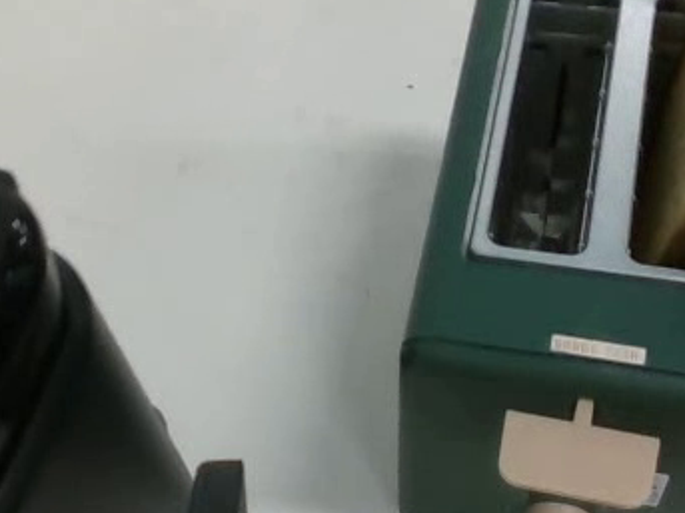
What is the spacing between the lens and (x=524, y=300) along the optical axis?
40.3 cm

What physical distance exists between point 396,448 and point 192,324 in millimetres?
124

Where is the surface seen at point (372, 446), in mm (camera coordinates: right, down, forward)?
(14, 88, 554)

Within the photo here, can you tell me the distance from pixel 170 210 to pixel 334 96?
0.385 ft

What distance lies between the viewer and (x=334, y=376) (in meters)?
0.578

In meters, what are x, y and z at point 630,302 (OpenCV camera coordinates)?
(0.094, 0.015, 0.400)

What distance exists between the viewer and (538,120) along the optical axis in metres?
0.545

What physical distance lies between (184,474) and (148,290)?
0.481ft

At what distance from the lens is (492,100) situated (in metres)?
0.465

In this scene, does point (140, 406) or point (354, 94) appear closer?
point (140, 406)

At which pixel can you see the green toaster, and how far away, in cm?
(594, 246), 41.3 cm

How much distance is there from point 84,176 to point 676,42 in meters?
0.324

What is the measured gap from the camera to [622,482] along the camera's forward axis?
38.1 cm

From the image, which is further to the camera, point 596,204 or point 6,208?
point 596,204

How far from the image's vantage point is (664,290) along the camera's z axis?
40.2cm

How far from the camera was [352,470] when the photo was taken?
547 millimetres

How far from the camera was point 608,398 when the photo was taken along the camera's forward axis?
15.43 inches

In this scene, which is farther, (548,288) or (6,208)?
(548,288)
